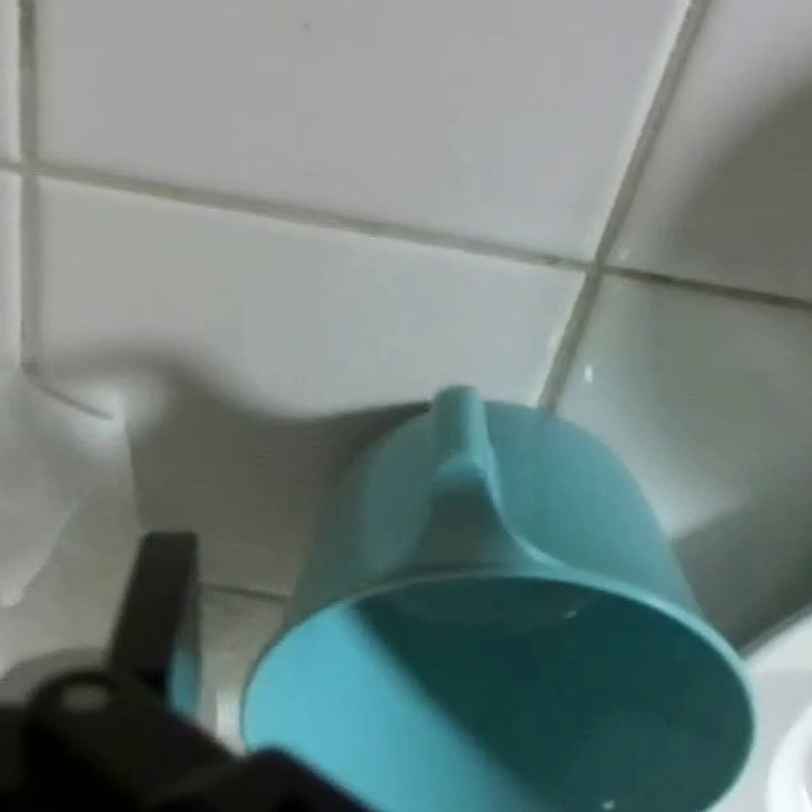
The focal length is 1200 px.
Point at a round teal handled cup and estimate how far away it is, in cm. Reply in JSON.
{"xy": [501, 642], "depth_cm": 28.0}
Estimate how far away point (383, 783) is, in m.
0.259
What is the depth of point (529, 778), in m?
0.263
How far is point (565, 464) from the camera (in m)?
0.235
